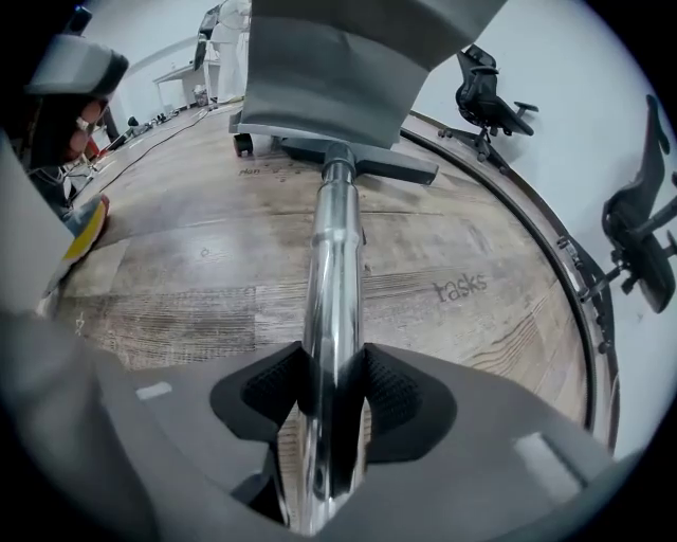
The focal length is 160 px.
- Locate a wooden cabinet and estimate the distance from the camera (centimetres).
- This image doesn't seem to have a wooden cabinet in it.
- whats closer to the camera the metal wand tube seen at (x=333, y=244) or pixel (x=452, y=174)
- The metal wand tube seen at (x=333, y=244) is nearer the lens.
